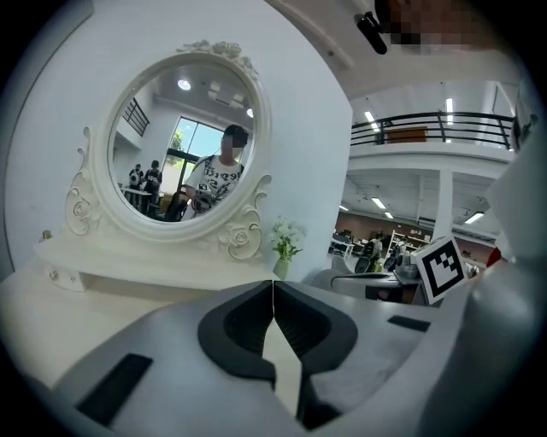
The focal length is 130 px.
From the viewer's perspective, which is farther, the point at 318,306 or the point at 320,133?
the point at 320,133

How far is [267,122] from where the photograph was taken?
1.230 feet

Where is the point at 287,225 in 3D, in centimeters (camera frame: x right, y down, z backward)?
(5.0, 2.6, -43.8)

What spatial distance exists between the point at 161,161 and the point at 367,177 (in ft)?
11.706

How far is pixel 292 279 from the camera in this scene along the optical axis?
2.162 feet

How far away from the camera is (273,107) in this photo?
0.406m

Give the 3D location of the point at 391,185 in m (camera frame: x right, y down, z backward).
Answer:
(2.912, -0.801, -2.464)

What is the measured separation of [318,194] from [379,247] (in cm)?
274.3

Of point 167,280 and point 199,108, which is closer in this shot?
point 167,280

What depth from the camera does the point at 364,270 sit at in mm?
2316

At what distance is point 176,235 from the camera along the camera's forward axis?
310 mm

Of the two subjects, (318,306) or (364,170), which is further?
(364,170)

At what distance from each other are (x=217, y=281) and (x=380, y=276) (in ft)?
1.159

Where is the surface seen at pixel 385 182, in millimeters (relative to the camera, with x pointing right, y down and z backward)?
(2651, -855, -2444)

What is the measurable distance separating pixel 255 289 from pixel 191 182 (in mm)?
379

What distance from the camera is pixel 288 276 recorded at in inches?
24.83

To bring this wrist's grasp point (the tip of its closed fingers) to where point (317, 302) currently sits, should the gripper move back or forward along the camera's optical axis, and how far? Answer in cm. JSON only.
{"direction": "back", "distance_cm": 4.2}

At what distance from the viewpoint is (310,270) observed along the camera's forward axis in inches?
29.29

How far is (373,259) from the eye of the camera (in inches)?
91.59

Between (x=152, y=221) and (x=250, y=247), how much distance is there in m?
0.320

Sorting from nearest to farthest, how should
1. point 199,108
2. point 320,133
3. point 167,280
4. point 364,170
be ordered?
1. point 167,280
2. point 199,108
3. point 320,133
4. point 364,170

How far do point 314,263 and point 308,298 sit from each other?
0.759m

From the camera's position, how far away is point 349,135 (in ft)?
2.480

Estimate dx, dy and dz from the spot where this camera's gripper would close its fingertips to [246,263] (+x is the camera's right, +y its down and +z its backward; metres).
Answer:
(-0.103, 0.110, -0.337)

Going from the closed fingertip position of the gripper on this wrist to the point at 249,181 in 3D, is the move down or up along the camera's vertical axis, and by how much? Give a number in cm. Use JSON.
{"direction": "up", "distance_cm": 16.9}

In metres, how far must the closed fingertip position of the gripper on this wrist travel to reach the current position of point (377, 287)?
0.131

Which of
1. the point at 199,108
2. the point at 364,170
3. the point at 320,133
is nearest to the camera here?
the point at 199,108
